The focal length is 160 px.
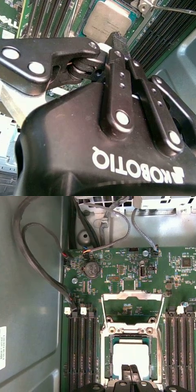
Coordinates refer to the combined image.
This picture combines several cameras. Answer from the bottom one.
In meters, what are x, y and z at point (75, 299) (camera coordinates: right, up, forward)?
(-0.030, -0.007, 0.221)

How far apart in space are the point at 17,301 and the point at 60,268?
3.71 inches

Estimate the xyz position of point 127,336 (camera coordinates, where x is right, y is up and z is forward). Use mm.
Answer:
(37, -53, 200)

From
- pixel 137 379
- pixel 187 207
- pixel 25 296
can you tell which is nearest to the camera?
pixel 137 379

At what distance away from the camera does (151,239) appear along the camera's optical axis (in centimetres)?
22.6

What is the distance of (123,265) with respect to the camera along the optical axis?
214mm

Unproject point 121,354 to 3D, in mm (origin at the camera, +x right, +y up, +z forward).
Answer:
(29, -73, 195)

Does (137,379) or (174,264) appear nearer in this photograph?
(137,379)

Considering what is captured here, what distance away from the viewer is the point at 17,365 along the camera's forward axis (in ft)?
0.444

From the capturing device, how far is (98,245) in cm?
23.5

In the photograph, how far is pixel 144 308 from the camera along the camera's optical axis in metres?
0.204

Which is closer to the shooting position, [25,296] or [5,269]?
[5,269]

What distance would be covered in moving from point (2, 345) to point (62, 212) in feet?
0.608

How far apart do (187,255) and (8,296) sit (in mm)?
204

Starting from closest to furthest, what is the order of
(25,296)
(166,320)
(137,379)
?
(137,379), (25,296), (166,320)

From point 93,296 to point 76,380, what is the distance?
0.110m

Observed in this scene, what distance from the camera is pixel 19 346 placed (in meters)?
0.139

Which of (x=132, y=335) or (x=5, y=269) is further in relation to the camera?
(x=132, y=335)

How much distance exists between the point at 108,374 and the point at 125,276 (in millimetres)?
127

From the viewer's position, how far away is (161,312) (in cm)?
19.9

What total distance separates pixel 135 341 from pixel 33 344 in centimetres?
11.4

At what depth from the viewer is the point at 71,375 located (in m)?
0.209

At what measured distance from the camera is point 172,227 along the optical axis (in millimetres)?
222
